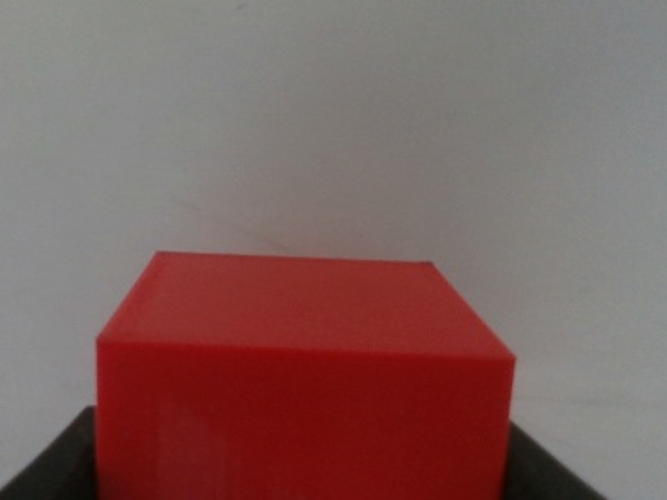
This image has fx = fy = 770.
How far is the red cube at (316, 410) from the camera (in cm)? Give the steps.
True size ~ 5.2 cm
Edges: (97, 410), (509, 410)
Size in pixels = 509 - 97 = 412 px
Depth = focal length * true size / size in pixels = 770 * 5.2 / 412 = 9.7 cm
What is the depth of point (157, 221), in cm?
16.8
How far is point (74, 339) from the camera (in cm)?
17.5
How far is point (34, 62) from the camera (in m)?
0.16
